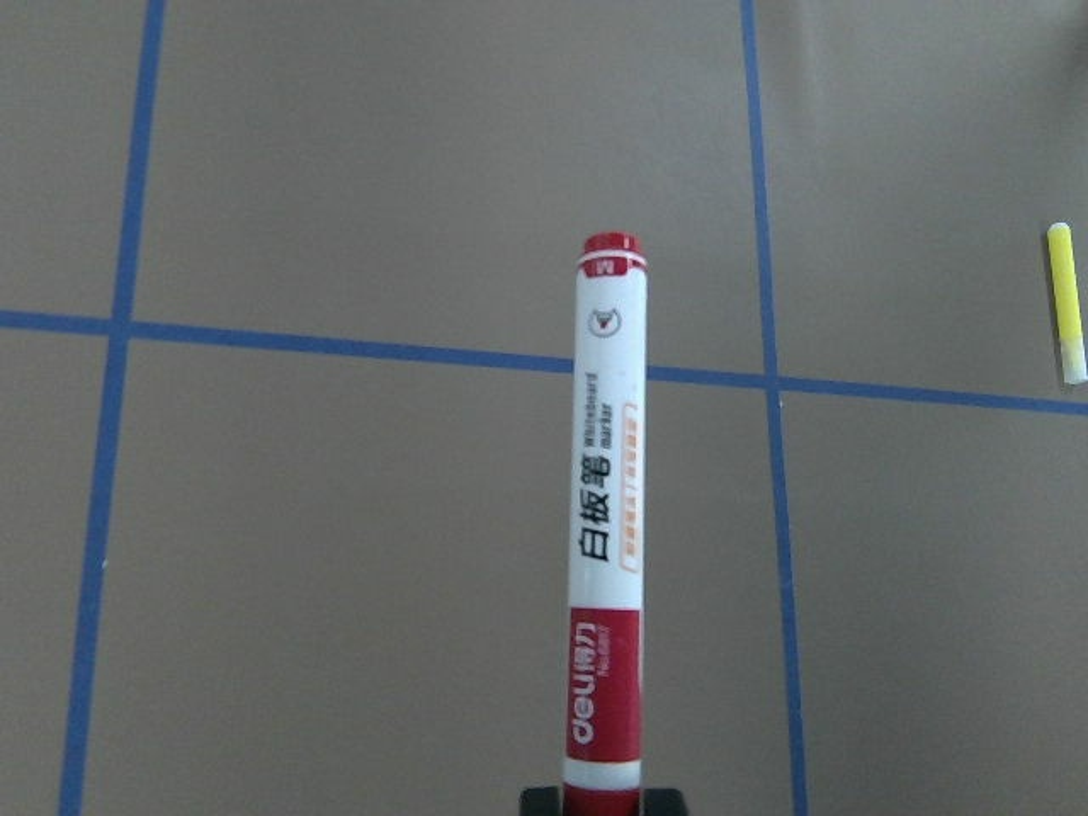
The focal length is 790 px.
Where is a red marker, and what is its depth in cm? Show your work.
Position in the image: (602, 769)
Edges: (572, 524), (641, 525)
Span in pixels = sqrt((641 - 572)^2 + (525 - 524)^2) = 69 px
Physical span ≈ 1.4 cm
Distance from the camera = focal length * physical span / span in pixels = 790 * 1.4 / 69 = 16.0 cm
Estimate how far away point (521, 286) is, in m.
0.516
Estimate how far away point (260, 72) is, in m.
0.489
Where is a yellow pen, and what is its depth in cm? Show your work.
Position in the image: (1059, 238)
Edges: (1057, 223), (1076, 383)
Span in pixels = sqrt((1076 - 1057)^2 + (383 - 223)^2) = 161 px
Physical span ≈ 14.2 cm
Distance from the camera = focal length * physical span / span in pixels = 790 * 14.2 / 161 = 69.7 cm
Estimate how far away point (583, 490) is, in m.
0.164
